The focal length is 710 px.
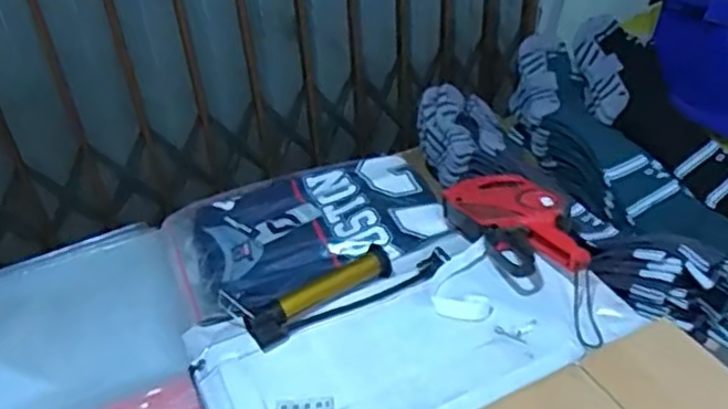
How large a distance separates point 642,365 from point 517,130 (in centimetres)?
64.9

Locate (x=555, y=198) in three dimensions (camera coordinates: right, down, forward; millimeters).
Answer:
(245, -8, 906)

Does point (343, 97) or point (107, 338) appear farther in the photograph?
point (343, 97)

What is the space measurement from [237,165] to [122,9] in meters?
0.518

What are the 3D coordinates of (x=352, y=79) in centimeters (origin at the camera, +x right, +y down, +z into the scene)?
(-3.4, -36.7, 207.0)

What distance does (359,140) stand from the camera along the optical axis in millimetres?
2189

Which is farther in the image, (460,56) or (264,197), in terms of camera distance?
(460,56)

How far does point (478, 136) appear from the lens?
108.5 cm

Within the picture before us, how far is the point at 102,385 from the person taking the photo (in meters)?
0.934

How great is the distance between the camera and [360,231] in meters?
0.988

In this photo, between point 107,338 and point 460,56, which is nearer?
point 107,338

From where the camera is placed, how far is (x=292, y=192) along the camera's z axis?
41.85 inches

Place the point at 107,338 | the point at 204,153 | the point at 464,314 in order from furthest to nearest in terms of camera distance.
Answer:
the point at 204,153, the point at 107,338, the point at 464,314

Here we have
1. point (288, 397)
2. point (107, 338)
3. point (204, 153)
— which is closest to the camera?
point (288, 397)

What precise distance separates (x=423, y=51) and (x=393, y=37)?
0.109 metres

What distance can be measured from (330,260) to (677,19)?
0.846 meters

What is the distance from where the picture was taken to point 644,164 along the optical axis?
41.15 inches

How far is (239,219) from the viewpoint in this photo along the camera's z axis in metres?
1.034

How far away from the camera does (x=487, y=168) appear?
1044 millimetres

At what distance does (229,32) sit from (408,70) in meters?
0.545

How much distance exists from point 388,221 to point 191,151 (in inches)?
44.74

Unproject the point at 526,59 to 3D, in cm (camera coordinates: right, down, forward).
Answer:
(27.1, -24.3, 118.4)

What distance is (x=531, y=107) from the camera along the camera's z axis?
114.4 cm
